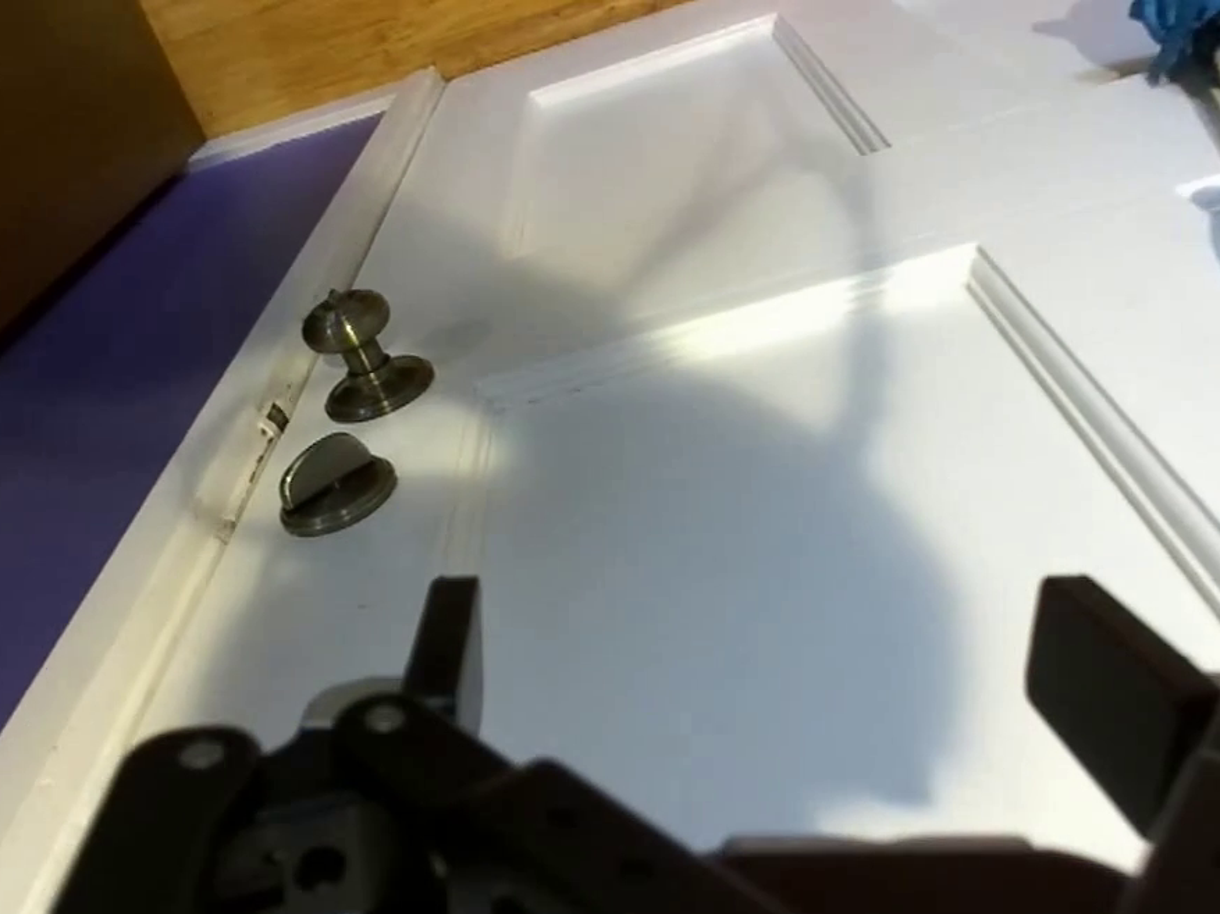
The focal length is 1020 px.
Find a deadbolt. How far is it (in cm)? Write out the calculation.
Position in the image: (338, 482)
Edges: (281, 519), (374, 457)
Span in the image = √((374 − 281)² + (519 − 457)²) = 112 px
Real span ≈ 5.7 cm
Distance from the camera = focal length × real span / span in the image = 1020 × 5.7 / 112 = 51.9 cm
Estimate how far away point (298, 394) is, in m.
0.66
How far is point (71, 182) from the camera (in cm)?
112.4
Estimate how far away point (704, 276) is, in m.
0.62
